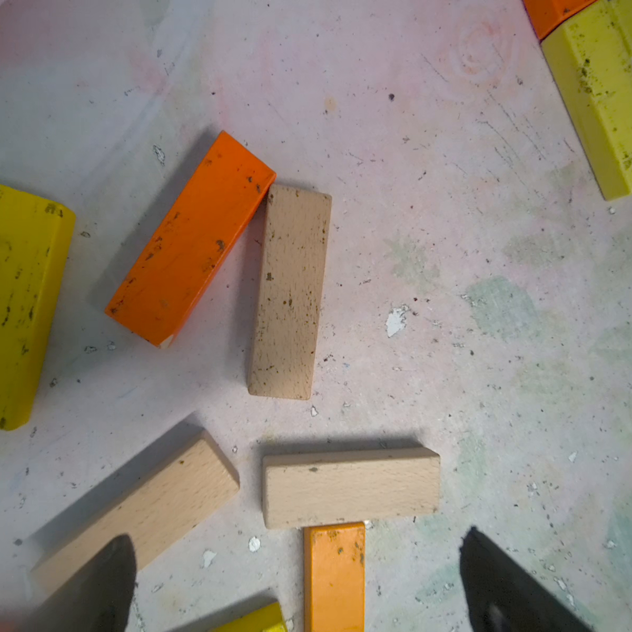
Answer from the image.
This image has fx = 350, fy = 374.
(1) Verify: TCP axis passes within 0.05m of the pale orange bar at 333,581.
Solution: Nope
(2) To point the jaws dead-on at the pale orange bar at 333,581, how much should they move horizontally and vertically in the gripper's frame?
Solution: 0.018m right, then 0.090m down
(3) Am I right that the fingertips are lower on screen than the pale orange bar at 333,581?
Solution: Nope
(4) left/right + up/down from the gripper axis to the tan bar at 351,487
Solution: 0.026m right, then 0.050m down
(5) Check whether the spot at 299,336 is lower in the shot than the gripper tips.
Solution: Nope
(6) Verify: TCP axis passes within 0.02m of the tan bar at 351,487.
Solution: Nope
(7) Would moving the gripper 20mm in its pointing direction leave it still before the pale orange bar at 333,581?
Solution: Yep
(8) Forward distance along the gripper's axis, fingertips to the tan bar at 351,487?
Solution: 0.060m
